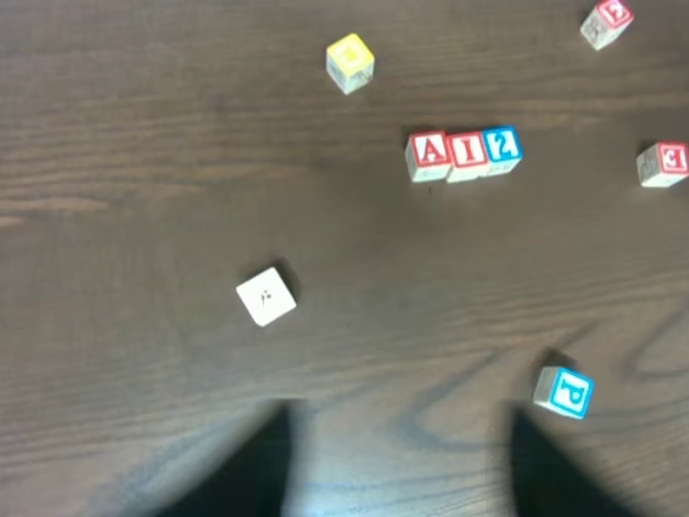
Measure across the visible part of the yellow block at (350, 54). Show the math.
Real size ≈ 3.1 cm
Opposite edges: (340, 39), (361, 69)
Apparent size = √((361 − 340)² + (69 − 39)²) = 37 px
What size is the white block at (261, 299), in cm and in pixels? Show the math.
Real size ≈ 3.1 cm
Opposite edges: (247, 309), (285, 285)
Apparent size = √((285 − 247)² + (309 − 285)²) = 45 px
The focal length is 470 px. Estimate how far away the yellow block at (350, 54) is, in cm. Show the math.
Depth = focal length × real size / apparent size = 470 × 3.1 / 37 = 39.4 cm
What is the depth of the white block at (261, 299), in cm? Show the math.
Depth = focal length × real size / apparent size = 470 × 3.1 / 45 = 32.4 cm
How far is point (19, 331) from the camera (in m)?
0.33
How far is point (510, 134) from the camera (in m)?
0.39
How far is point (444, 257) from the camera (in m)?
0.39
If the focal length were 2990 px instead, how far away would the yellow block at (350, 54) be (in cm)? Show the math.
Depth = focal length × real size / apparent size = 2990 × 3.1 / 37 = 250.5 cm
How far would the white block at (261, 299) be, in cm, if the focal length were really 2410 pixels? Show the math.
Depth = focal length × real size / apparent size = 2410 × 3.1 / 45 = 166.0 cm
